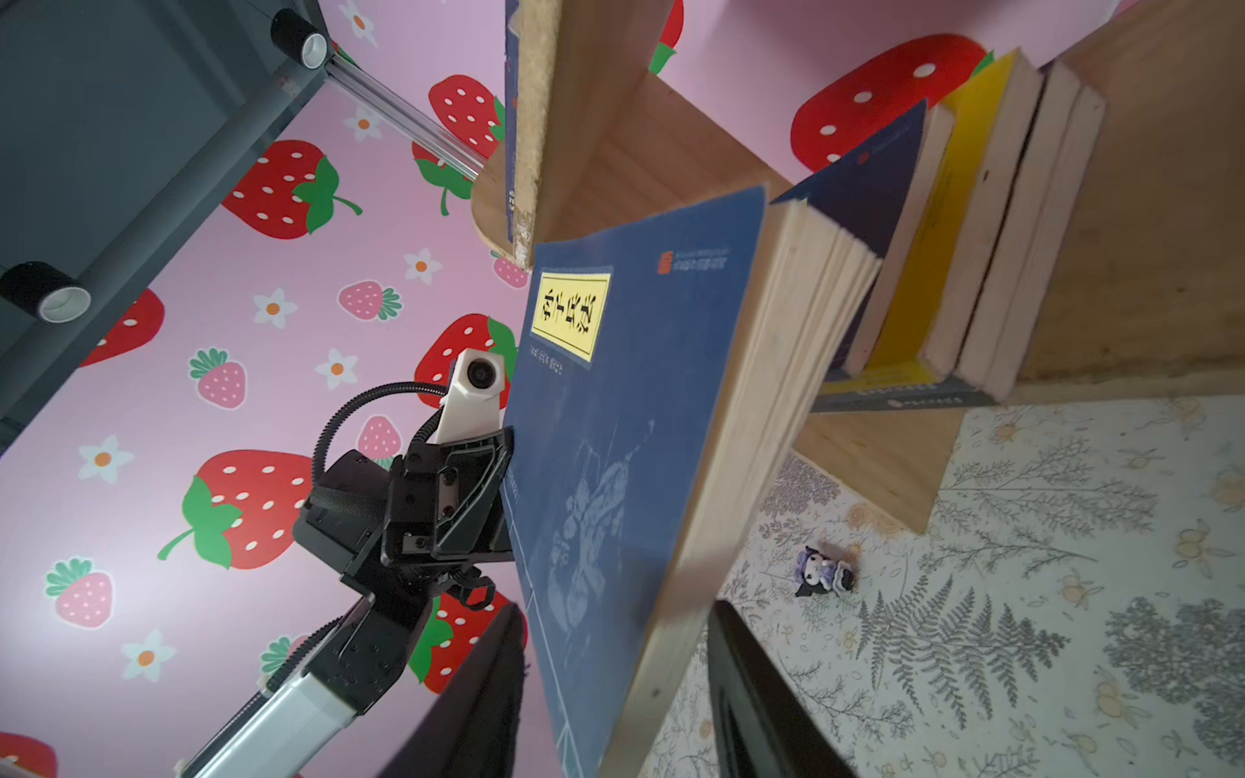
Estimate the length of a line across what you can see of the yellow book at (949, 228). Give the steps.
True size ≈ 14.3 cm
Edges: (883, 387), (1022, 56)
Apparent size = √((1022 − 883)² + (387 − 56)²) = 359 px
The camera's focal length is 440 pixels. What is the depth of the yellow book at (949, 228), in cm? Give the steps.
Distance = focal length × true size / apparent size = 440 × 14.3 / 359 = 17.5 cm
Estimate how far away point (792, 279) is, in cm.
8.3
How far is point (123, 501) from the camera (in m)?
0.625
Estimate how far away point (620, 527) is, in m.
0.111
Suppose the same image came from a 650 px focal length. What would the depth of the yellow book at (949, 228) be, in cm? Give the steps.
Distance = focal length × true size / apparent size = 650 × 14.3 / 359 = 25.9 cm
